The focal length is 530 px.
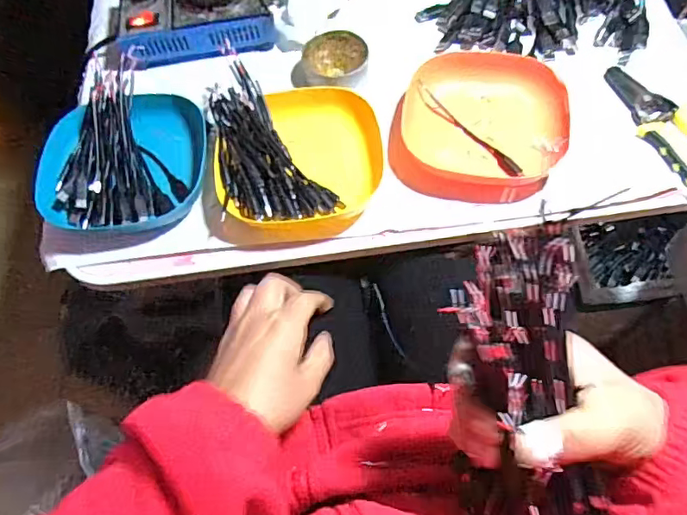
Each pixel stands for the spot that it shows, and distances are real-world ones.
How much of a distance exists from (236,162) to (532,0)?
1.105 feet

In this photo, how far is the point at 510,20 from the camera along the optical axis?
0.522 metres

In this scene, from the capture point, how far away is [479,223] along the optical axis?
0.433 metres

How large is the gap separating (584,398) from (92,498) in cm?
27.9

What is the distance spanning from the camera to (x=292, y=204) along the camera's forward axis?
0.440 metres

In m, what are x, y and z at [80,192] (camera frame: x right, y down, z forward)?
(-0.220, -0.054, 0.457)

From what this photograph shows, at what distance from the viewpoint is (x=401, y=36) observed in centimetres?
54.1

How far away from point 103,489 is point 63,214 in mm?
245

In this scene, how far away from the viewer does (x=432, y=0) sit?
0.563m

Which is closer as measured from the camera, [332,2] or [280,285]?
[280,285]

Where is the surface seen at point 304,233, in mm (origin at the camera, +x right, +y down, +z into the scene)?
(-32, -20, 440)

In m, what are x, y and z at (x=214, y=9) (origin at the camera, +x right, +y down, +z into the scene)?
(-0.124, -0.239, 0.518)

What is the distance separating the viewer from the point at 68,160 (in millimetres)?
476

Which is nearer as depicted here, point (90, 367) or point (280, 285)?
point (280, 285)

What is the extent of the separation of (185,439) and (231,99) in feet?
0.963

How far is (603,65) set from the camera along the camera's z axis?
0.491 metres

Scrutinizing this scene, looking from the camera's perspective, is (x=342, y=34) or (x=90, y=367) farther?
(x=90, y=367)

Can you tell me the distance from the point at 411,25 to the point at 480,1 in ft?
0.236

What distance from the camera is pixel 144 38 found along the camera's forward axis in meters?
0.509

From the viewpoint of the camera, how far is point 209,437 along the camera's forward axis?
29.7 cm

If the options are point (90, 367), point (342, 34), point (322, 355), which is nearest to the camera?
point (322, 355)

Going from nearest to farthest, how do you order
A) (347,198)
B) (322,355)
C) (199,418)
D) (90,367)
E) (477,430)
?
(477,430) < (199,418) < (322,355) < (347,198) < (90,367)

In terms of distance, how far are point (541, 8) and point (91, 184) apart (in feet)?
1.484
